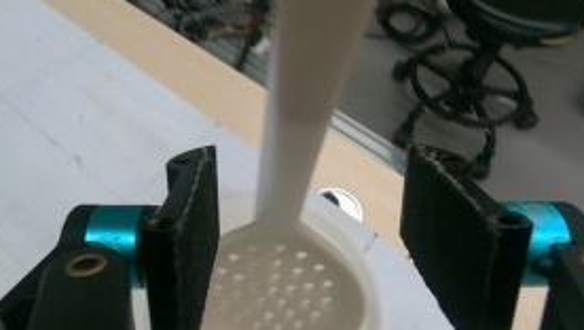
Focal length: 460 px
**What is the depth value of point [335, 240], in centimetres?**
About 41.4 centimeters

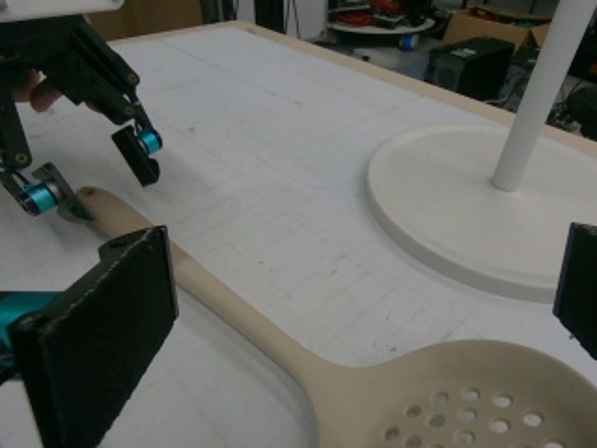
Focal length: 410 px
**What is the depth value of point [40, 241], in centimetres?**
About 26.7 centimeters

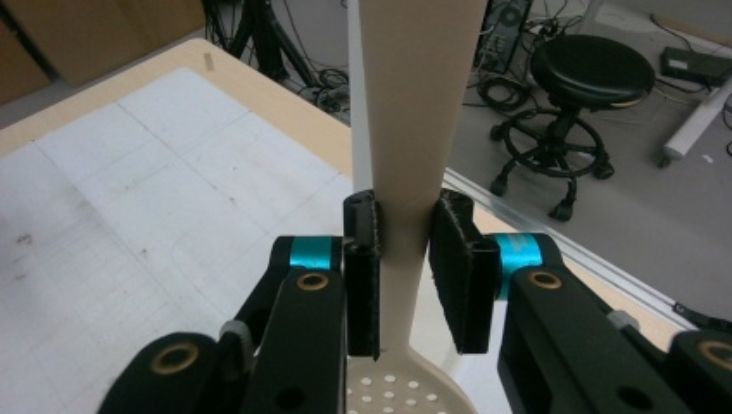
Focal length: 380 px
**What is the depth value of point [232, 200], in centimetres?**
About 49.2 centimeters

